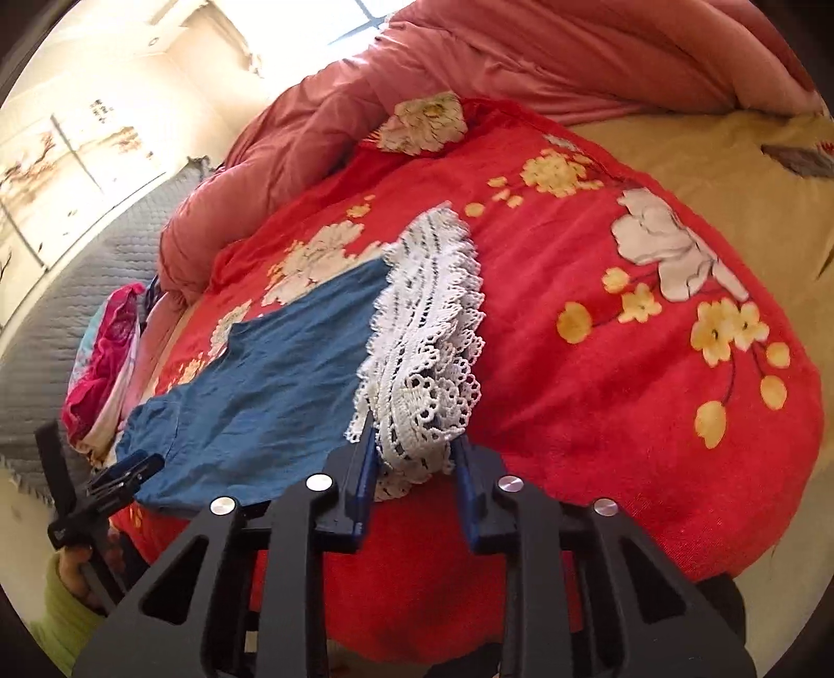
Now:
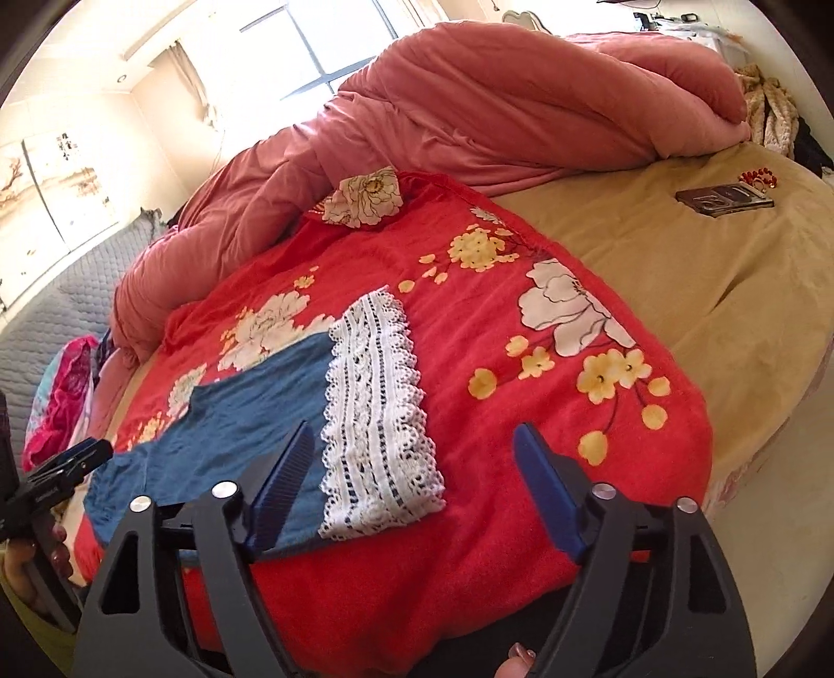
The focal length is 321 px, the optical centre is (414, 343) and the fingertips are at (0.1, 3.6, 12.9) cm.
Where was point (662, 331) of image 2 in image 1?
[770, 289]
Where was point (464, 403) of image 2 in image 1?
[550, 345]
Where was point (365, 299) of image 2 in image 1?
[424, 218]
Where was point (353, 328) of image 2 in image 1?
[411, 251]
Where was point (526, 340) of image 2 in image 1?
[626, 274]
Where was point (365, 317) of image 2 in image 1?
[423, 237]
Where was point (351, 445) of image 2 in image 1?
[394, 381]
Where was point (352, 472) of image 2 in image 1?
[395, 415]
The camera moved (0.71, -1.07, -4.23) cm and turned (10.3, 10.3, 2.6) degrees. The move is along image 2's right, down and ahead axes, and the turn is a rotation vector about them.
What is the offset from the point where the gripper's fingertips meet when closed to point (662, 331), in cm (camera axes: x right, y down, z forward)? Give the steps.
Match in image 1: (770, 289)
Lens distortion: too large to triangulate
Depth ~ 16.0 cm
Right of the camera ~ 15.9 cm
Down from the camera ~ -0.8 cm
From the fingertips = (right, down, depth) - fingertips = (15.9, -0.8, 16.0) - (0.1, 3.6, 12.9) = (15.8, -4.4, 3.1) cm
Would closing now pinch that exact spot? no
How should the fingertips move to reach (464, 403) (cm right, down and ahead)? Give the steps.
Match in image 1: (550, 345)
Lens distortion: too large to triangulate
Depth ~ 18.0 cm
Right of the camera = (x - centre x) * depth / focal length = (464 - 414) * 18.0 / 321 = 2.8 cm
Down from the camera = (y - centre y) * depth / focal length = (403 - 343) * 18.0 / 321 = 3.4 cm
From the fingertips = (right, down, depth) - fingertips = (2.8, 3.4, 18.0) - (0.1, 3.6, 12.9) = (2.7, -0.2, 5.1) cm
Would closing now pinch that exact spot? no
